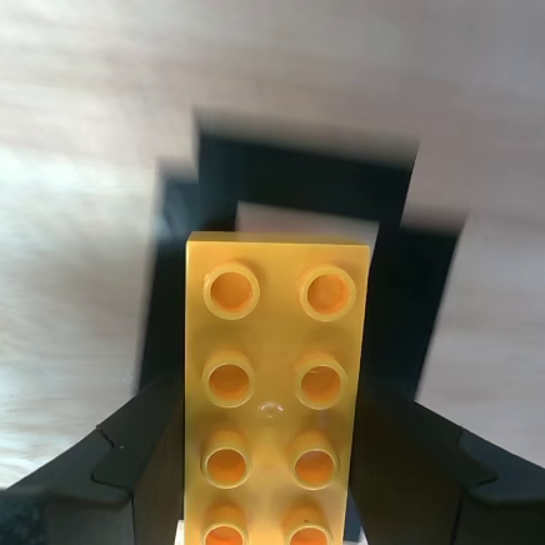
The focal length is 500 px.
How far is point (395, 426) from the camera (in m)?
0.076
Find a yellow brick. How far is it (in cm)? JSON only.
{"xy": [274, 315], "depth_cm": 8.7}
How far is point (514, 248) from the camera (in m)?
0.120
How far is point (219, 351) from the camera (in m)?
0.087
